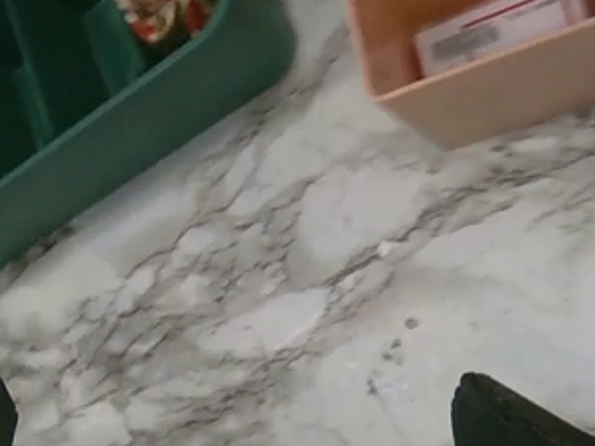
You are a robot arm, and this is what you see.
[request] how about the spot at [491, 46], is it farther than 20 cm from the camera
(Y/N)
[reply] Y.
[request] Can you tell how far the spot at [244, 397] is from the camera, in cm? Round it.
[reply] 39 cm.
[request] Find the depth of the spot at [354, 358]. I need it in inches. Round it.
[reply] 14 in.
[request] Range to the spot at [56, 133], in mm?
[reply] 383 mm.
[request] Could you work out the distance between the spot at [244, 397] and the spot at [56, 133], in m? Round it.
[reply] 0.16 m.
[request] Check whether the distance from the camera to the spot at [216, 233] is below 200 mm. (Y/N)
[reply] N.
